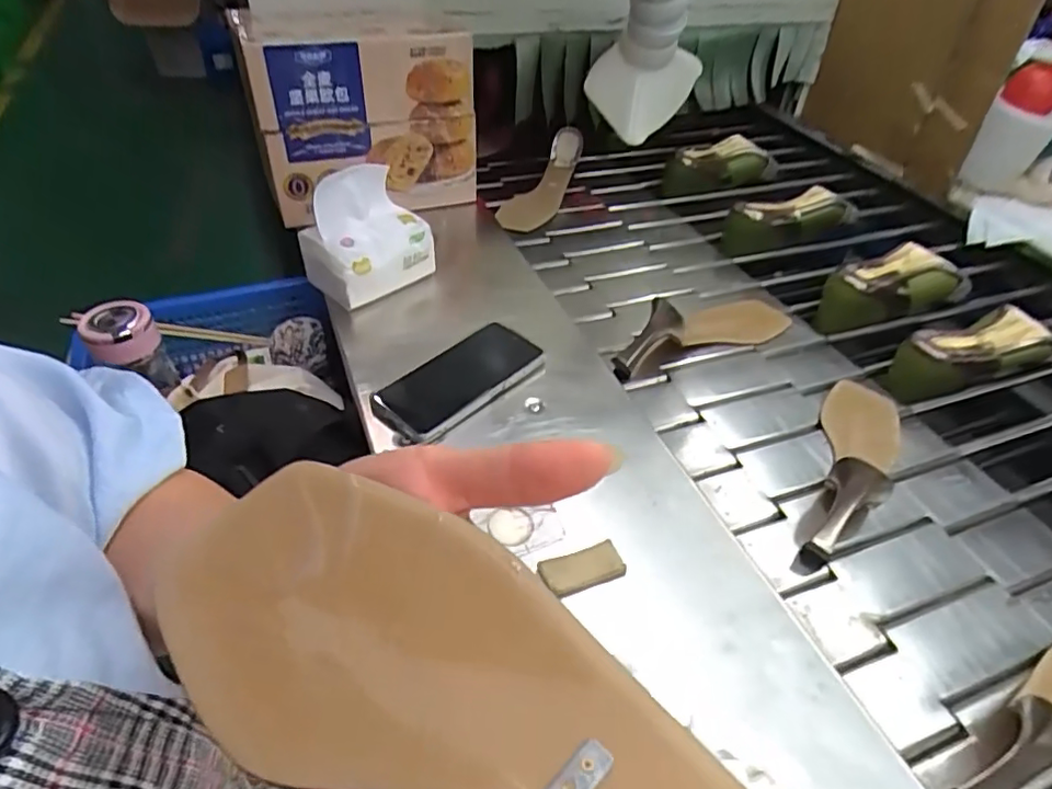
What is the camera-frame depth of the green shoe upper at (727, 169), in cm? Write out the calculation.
Edge pixels: (661, 187), (776, 161)
Real size parallel to the image plane ≈ 20.4 cm
Size in pixels = √((776 − 661)² + (187 − 161)²) = 118 px
Focal length ≈ 620 px
Depth = focal length × real size / size in pixels = 620 × 20.4 / 118 = 107.2 cm
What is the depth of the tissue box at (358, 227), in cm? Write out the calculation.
Edge pixels: (333, 173), (387, 294)
Real size parallel to the image plane ≈ 14.6 cm
Size in pixels = √((387 − 333)² + (294 − 173)²) = 133 px
Depth = focal length × real size / size in pixels = 620 × 14.6 / 133 = 68.1 cm
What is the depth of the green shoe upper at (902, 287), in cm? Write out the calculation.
Edge pixels: (813, 324), (968, 277)
Real size parallel to the image plane ≈ 21.1 cm
Size in pixels = √((968 − 813)² + (324 − 277)²) = 162 px
Depth = focal length × real size / size in pixels = 620 × 21.1 / 162 = 80.8 cm
